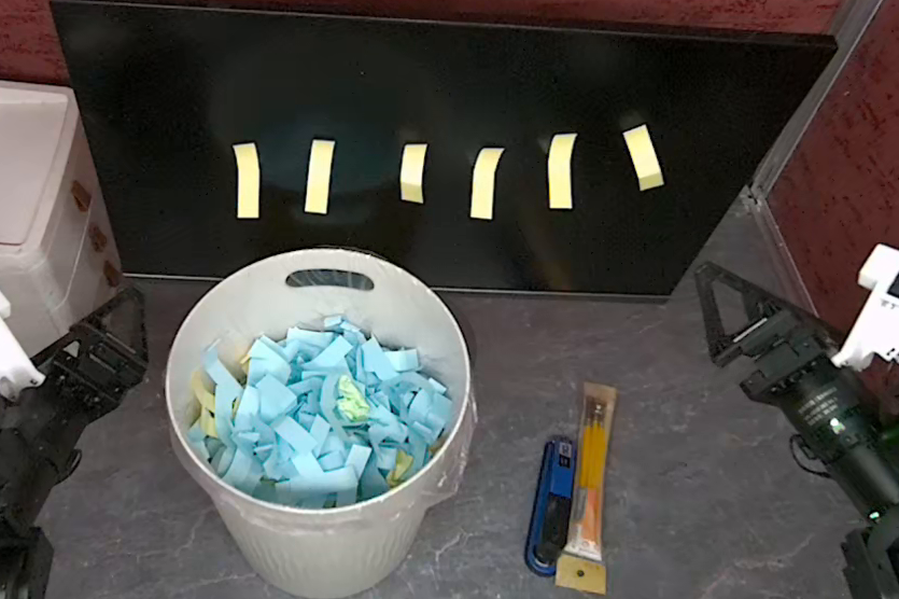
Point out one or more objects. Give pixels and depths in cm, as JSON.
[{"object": "blue utility knife", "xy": [548, 521], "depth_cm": 85.9}, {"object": "orange handled scraper", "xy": [583, 568], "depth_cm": 84.5}]
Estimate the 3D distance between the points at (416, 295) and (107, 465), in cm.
44.6
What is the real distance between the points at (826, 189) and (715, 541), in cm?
55.0
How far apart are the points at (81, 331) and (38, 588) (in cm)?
18.0
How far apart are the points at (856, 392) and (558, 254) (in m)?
0.548
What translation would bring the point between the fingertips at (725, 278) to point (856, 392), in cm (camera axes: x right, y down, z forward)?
4.7, 7.5, -9.3
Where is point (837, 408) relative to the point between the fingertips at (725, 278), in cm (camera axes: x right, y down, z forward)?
3.1, 8.6, -9.6
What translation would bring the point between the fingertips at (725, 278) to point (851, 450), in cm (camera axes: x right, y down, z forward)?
3.4, 11.1, -10.7
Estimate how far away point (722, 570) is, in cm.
85.7
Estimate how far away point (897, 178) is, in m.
0.975
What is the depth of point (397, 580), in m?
0.847
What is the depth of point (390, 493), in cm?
60.1
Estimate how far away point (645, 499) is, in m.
0.907
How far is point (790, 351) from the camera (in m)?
0.544
